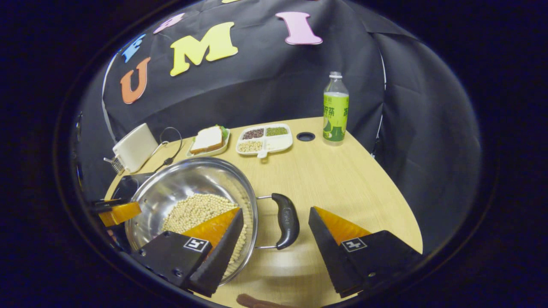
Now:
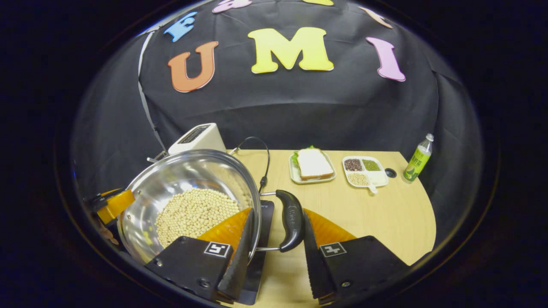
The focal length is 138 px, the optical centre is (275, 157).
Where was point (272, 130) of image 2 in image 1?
[193, 121]
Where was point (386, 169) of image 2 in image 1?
[300, 133]
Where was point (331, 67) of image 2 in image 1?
[235, 51]
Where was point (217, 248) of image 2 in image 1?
on the gripper
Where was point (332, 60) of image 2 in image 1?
[236, 45]
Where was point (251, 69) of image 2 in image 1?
[170, 74]
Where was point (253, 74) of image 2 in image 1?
[172, 77]
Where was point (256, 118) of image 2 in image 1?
[178, 113]
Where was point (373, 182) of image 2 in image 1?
[270, 147]
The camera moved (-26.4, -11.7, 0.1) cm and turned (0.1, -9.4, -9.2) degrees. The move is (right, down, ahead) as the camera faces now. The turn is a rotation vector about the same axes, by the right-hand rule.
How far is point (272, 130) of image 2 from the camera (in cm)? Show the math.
In image 1: (193, 121)
Lens distortion: too large to triangulate
Depth by eye ~ 64.6 cm
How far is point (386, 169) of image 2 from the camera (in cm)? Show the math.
In image 1: (300, 133)
Lens distortion: too large to triangulate
Depth by eye ~ 39.9 cm
